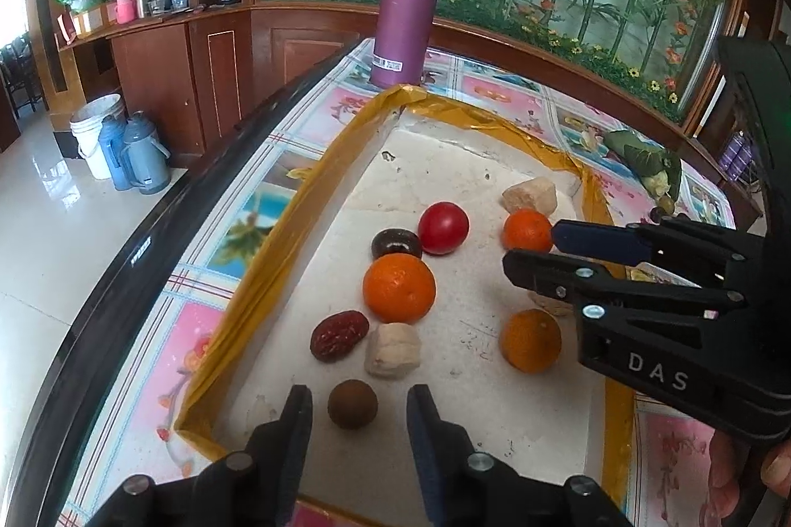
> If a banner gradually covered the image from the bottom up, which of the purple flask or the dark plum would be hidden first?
The dark plum.
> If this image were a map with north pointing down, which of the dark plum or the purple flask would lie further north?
The dark plum.
